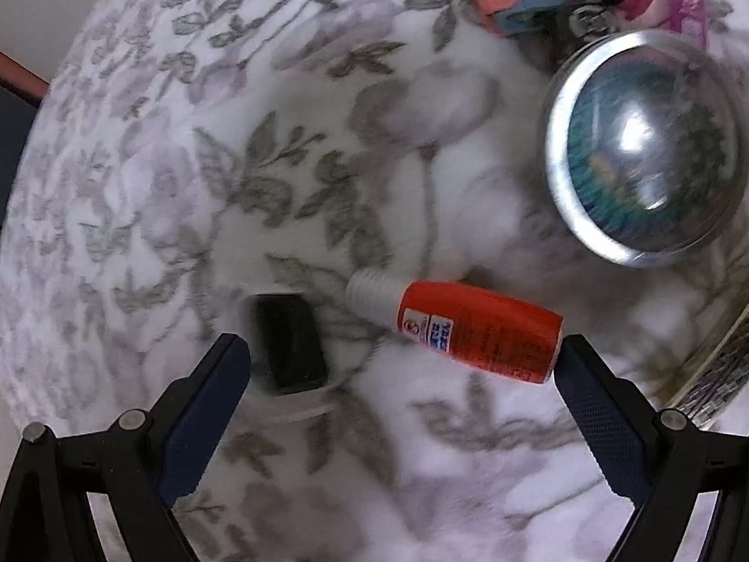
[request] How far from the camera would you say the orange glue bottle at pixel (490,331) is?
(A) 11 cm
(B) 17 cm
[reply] A
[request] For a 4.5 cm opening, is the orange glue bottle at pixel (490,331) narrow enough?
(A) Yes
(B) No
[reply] A
